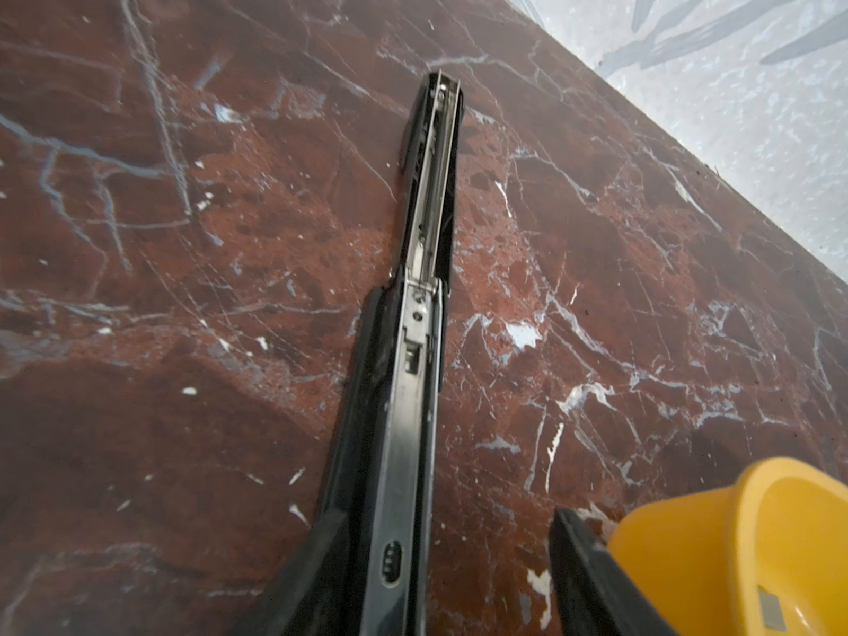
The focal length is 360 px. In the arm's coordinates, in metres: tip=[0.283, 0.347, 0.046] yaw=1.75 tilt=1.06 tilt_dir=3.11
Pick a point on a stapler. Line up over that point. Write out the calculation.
Stapler: pixel (415, 353)
Where the gripper would land: (429, 527)
Offset right in the picture ~ -0.007 m
Offset up in the picture ~ 0.050 m
Picture right, in the arm's axes = (cos(yaw), sin(yaw)) = (cos(1.75), sin(1.75)) = (-0.178, 0.984)
Picture up, in the arm's axes = (-sin(yaw), cos(yaw)) = (-0.984, -0.178)
Move = offset right * picture right + offset up * picture up = -0.007 * (-0.178, 0.984) + 0.050 * (-0.984, -0.178) = (-0.048, -0.016) m
New position = tip + move = (0.283, 0.347) + (-0.048, -0.016) = (0.235, 0.331) m
Distance to move = sqrt((-0.048)**2 + (-0.016)**2) = 0.051 m
Lined up before moving (within 0.02 m)? 0.051 >= 0.02, so no
